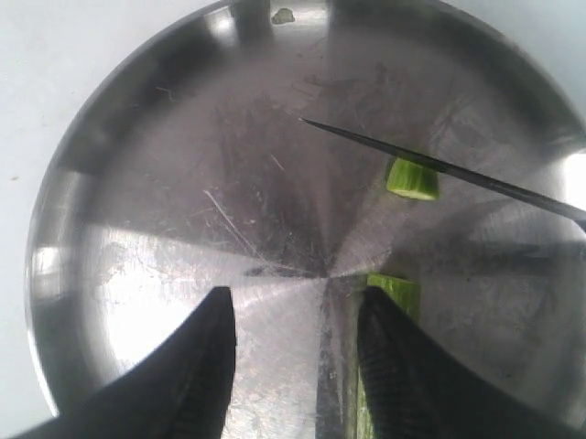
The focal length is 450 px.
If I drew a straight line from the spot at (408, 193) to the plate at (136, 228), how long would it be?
122 millimetres
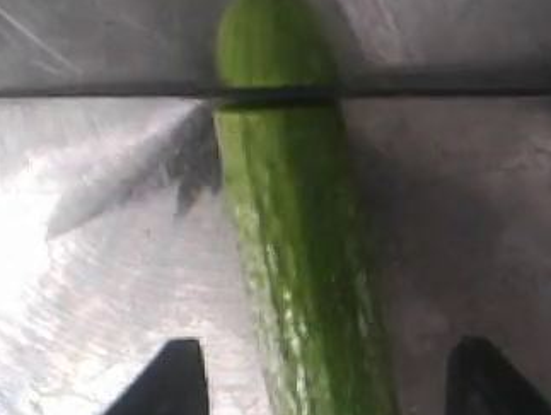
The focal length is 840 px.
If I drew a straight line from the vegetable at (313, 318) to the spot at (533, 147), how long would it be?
58 millimetres
